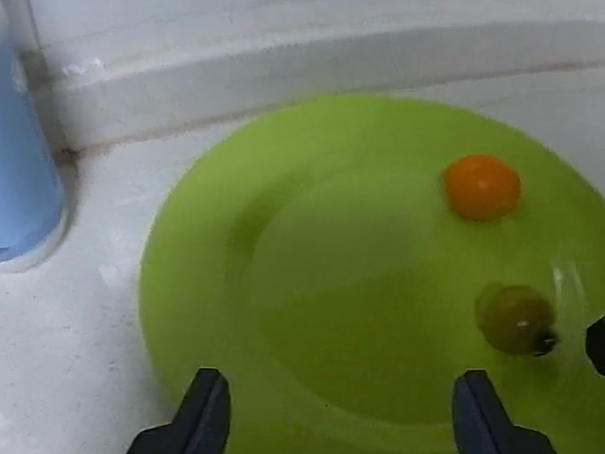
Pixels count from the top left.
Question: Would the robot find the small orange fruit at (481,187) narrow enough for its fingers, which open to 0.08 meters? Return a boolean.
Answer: true

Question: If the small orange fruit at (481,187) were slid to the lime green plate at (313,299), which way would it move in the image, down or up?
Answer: down

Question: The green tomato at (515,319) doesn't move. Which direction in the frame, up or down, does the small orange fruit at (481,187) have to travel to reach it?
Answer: down

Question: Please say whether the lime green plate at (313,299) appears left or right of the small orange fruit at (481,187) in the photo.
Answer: left

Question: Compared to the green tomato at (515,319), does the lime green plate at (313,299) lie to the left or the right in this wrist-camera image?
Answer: left

